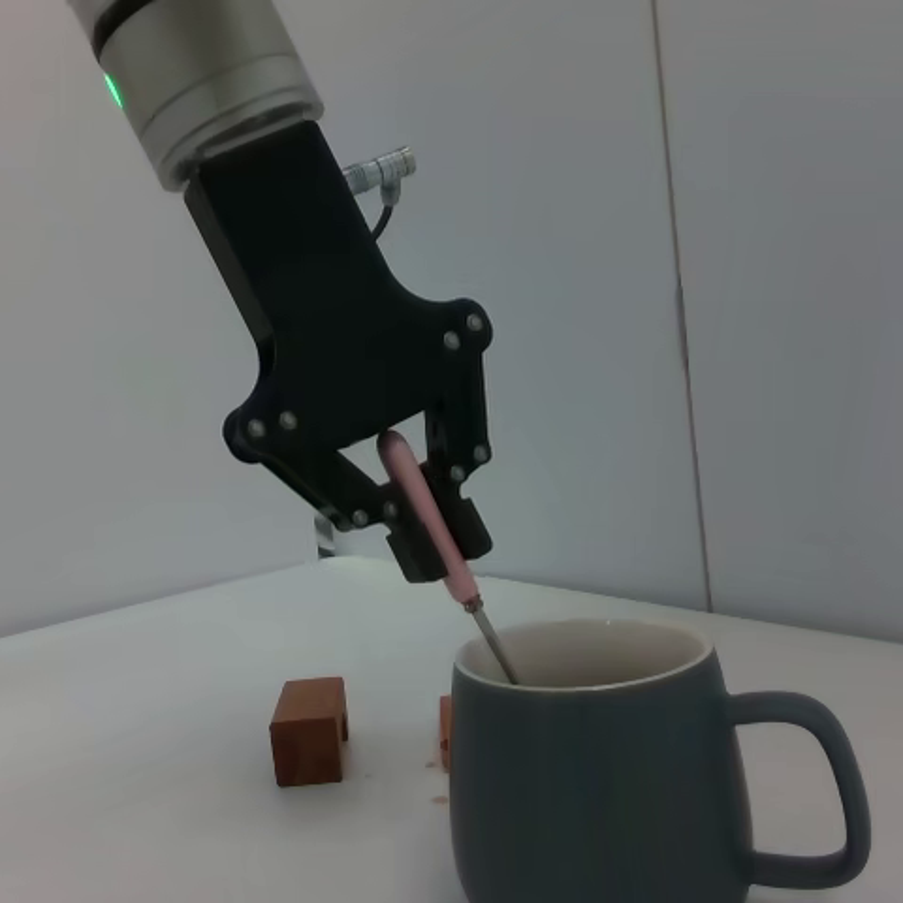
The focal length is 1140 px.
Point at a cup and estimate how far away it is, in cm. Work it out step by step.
Location: (601, 791)
Edge pixels: (450, 761), (855, 761)
Span in pixels = 855 - 450 = 405 px
Physical span: about 11.8 cm
Distance = focal length * physical span / span in pixels = 1140 * 11.8 / 405 = 33.2 cm
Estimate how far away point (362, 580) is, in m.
0.94
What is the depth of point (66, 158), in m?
0.90
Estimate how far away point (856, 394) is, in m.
0.62
